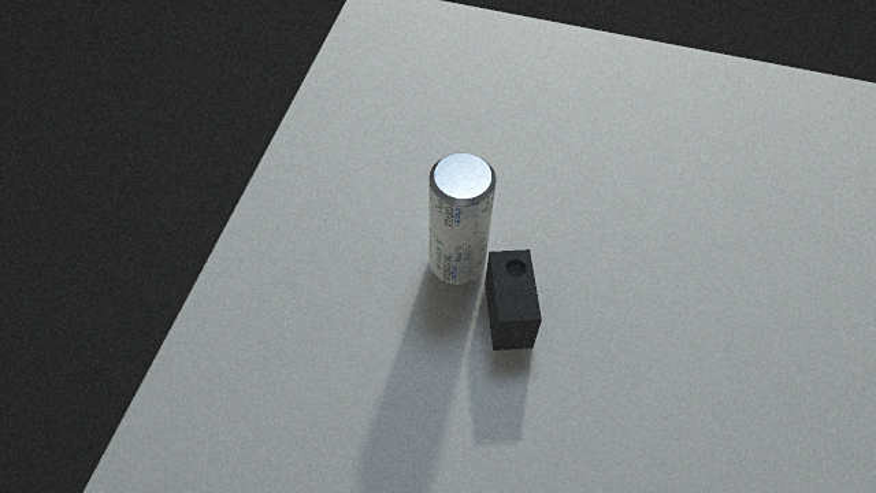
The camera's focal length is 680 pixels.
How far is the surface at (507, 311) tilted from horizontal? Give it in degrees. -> 0
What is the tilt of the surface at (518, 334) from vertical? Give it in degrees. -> 0
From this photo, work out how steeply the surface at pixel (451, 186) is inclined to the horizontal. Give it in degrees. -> 1
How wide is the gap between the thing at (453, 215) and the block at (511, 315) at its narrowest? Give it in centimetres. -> 0.7
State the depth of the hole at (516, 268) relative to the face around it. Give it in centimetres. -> 0.9
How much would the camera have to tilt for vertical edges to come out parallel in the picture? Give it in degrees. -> 58
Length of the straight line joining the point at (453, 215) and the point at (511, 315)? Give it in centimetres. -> 9.6
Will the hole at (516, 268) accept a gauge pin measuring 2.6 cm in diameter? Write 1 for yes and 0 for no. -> 0
